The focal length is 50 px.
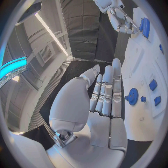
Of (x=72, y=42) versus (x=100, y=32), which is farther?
(x=72, y=42)

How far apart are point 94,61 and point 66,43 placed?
202.0 centimetres

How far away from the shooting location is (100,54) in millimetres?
1013

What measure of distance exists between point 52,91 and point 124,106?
130.1cm

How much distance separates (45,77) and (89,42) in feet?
5.135

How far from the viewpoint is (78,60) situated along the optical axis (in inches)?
51.83

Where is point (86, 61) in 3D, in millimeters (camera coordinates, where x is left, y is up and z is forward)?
(-32, 491, 1222)

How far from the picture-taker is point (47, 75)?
1313 millimetres

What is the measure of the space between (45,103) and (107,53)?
65.73 inches

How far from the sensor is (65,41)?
207.1 centimetres

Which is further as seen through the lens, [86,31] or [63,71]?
[63,71]

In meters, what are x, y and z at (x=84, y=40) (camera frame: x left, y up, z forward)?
(0.013, 0.794, 0.895)

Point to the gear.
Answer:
(132, 96)

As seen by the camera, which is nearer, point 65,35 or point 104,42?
point 104,42

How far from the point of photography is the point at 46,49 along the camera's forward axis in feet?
4.049

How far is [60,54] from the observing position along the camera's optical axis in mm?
1805

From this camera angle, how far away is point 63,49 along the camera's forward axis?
144.3 cm

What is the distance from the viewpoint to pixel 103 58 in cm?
104.3
